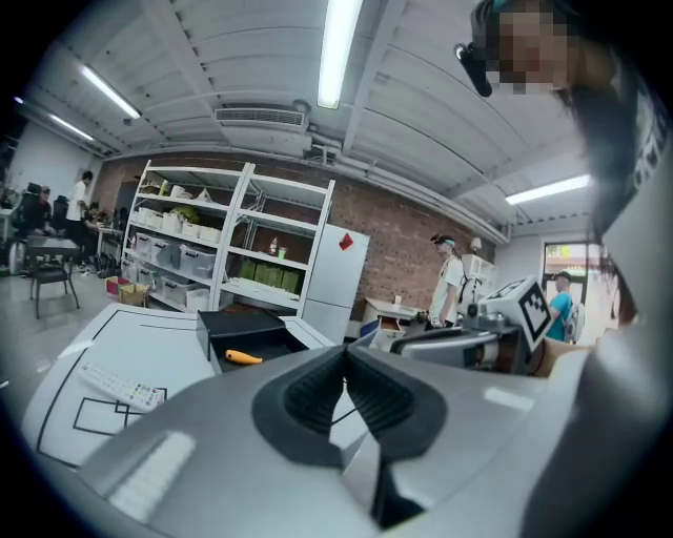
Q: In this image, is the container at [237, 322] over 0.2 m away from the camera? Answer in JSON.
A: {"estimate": true}
